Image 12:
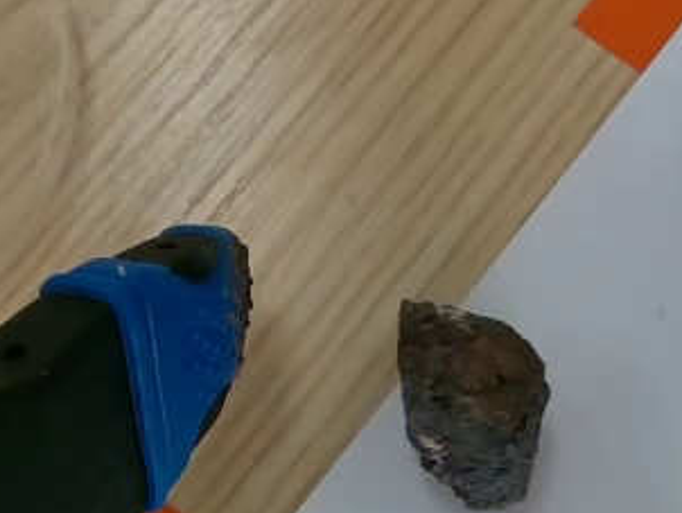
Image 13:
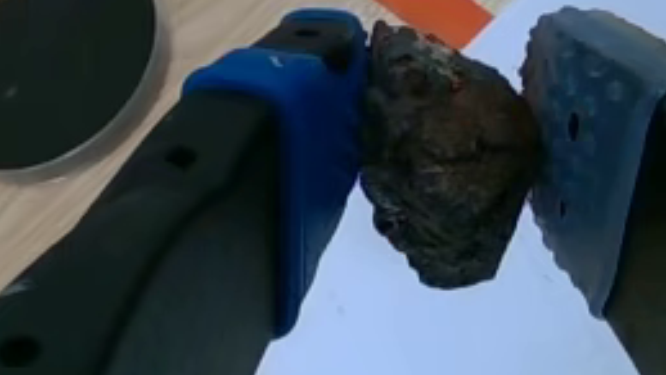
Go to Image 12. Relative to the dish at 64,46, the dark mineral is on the right in the image.
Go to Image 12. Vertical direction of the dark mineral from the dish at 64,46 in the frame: down
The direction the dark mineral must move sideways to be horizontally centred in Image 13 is left.
